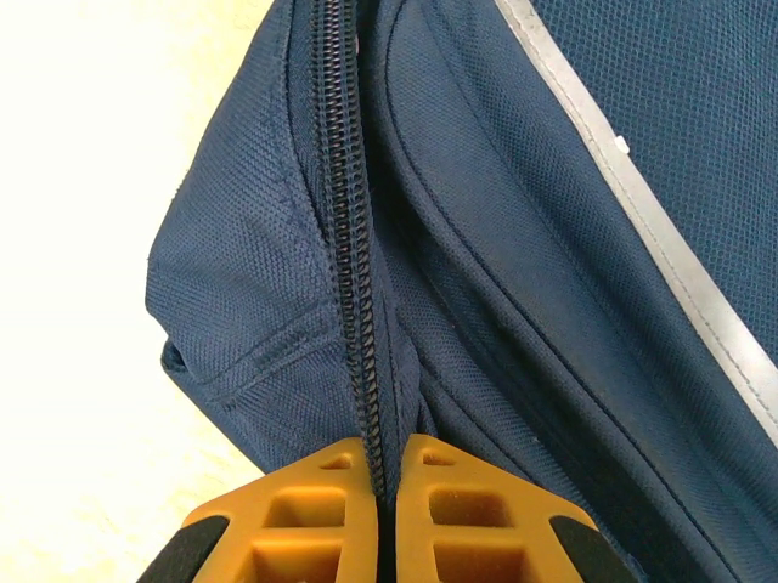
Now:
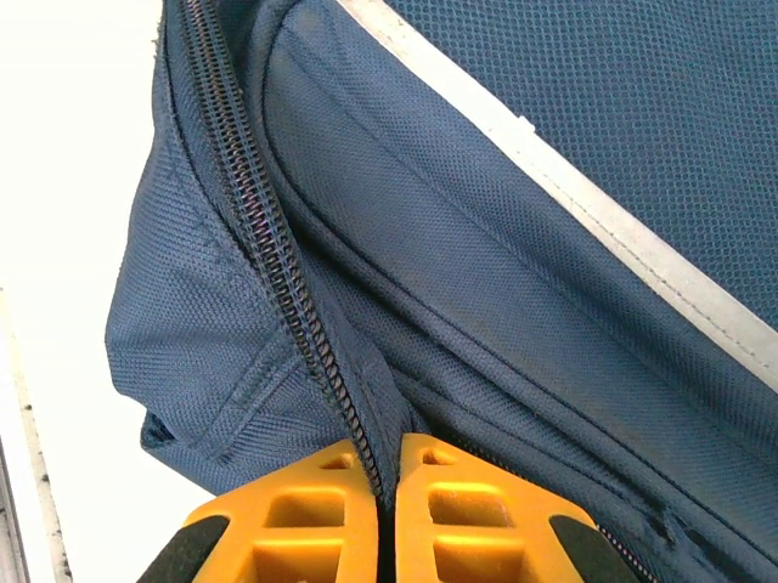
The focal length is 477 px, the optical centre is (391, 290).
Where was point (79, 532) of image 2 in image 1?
out of view
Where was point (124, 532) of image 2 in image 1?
[42, 468]
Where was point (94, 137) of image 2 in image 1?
[98, 29]
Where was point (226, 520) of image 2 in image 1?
on the gripper
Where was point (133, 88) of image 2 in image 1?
out of view
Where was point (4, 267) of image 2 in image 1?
out of view
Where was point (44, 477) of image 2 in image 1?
out of view
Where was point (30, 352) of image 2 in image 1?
out of view
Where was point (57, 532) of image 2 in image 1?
out of view
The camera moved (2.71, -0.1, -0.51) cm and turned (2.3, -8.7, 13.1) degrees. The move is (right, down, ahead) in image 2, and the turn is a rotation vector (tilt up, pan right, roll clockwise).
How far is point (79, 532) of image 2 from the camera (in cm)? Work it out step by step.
Same point in image 1: out of view, so can't triangulate
Estimated depth ≈ 19.7 cm
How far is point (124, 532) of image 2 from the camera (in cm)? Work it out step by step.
Same point in image 1: (42, 468)
Lens distortion: small
With the camera's turn undone = (42, 468) rotated by (-2.3, 8.7, -13.1) degrees = (183, 536)
Disparity in x = 183 − 124 = 59 px
Pixels from centre = 183 − 391 = -208 px
Depth = (focal length × move right − pixels from centre × move ahead) ÷ disparity = (477 × 2.71 − (-208) × (-0.51)) ÷ 59 = (1292.67 − 106.08) ÷ 59 = 1186.59 ÷ 59 = 20.1 cm
